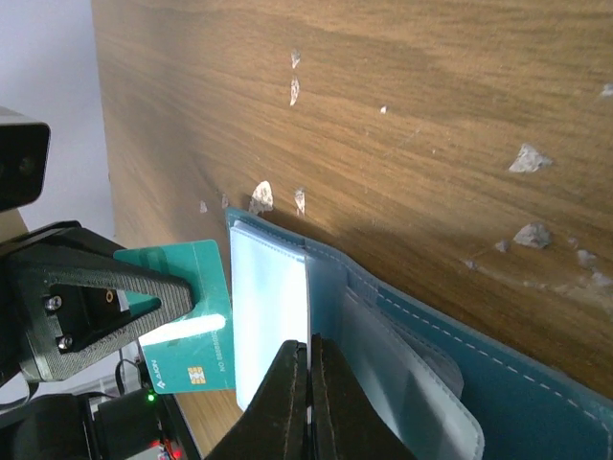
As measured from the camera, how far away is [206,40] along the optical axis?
18.8 cm

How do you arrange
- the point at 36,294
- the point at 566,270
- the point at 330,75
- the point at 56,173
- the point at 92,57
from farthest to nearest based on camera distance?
the point at 56,173, the point at 92,57, the point at 36,294, the point at 330,75, the point at 566,270

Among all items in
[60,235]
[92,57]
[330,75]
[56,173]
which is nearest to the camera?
[330,75]

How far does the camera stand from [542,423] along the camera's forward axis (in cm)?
7.3

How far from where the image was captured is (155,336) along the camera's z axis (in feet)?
0.629

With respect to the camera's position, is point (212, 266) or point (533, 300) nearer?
point (533, 300)

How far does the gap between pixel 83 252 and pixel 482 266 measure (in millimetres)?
176

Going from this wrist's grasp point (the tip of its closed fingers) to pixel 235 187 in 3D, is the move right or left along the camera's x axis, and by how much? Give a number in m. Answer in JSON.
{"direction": "left", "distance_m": 0.037}

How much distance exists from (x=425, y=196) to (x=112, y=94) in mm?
418

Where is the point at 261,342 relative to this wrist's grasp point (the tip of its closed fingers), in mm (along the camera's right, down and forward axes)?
(-20, 14, 62)

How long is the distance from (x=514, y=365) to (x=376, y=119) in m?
0.069

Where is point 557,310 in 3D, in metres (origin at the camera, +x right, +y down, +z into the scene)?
(0.050, 0.016, 0.074)

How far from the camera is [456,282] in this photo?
9.2 centimetres

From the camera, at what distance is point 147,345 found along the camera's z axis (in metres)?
0.194

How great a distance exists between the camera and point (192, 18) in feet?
0.645

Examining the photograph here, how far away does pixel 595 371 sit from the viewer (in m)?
0.070

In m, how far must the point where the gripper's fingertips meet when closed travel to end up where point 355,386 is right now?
0.029

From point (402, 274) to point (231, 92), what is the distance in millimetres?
120

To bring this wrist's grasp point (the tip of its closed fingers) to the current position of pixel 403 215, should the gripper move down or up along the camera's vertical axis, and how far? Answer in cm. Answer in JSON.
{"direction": "up", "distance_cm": 3.7}

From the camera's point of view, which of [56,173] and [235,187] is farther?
[56,173]

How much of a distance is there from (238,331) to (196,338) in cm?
3.4

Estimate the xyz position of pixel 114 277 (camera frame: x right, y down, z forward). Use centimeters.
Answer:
(-9.1, 2.2, 17.5)

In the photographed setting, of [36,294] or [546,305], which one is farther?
[36,294]

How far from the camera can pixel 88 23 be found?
45.9 centimetres

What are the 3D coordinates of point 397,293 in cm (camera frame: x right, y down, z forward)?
(2.5, 1.8, 10.6)

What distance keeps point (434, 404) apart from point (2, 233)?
8.49 inches

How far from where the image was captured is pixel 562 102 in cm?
6.8
